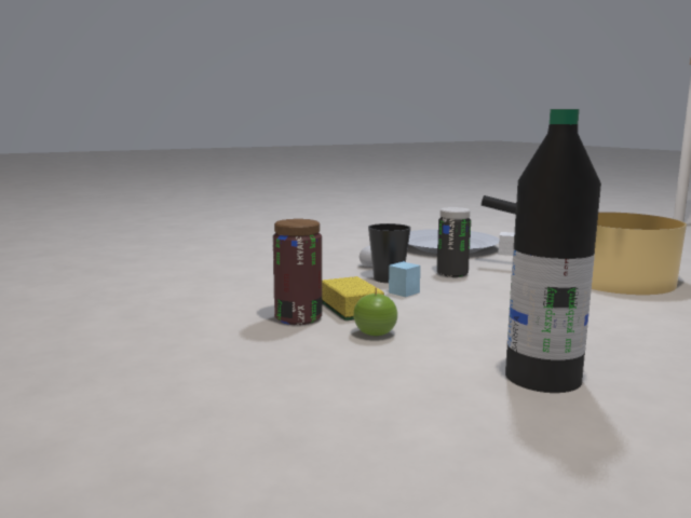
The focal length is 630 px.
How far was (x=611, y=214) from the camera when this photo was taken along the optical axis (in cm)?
125.6

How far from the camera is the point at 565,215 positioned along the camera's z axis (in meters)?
0.66

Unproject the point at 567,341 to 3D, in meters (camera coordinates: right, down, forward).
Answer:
(0.245, 0.091, 0.696)

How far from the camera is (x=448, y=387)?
2.368 feet

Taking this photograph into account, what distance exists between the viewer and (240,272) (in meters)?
1.24

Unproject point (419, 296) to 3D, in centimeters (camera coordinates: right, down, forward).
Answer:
(12.7, 6.4, 108.1)

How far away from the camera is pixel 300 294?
915mm

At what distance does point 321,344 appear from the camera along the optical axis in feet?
2.80

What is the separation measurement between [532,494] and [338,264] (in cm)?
81.9

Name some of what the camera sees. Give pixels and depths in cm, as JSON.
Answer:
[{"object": "bottle", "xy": [553, 261], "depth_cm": 67.7}, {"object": "jar", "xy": [297, 271], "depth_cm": 90.7}, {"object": "cup", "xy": [388, 247], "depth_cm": 113.9}]

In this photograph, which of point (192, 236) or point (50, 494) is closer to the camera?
point (50, 494)

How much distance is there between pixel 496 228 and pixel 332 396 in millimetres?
1132

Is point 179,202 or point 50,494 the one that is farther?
point 179,202

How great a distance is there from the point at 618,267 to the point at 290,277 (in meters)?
0.58

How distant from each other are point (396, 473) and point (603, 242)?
713mm

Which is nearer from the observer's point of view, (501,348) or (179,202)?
(501,348)

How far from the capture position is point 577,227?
2.188 ft

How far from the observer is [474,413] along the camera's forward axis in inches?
25.98
